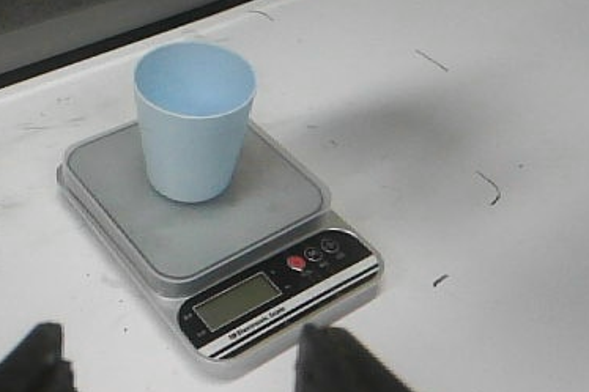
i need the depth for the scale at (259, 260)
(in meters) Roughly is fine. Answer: approx. 0.49 m
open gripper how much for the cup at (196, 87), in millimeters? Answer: approx. 67 mm
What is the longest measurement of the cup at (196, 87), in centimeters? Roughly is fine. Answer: approx. 10 cm
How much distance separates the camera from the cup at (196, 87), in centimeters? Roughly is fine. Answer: approx. 50 cm
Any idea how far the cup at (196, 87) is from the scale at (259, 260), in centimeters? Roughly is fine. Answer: approx. 12 cm
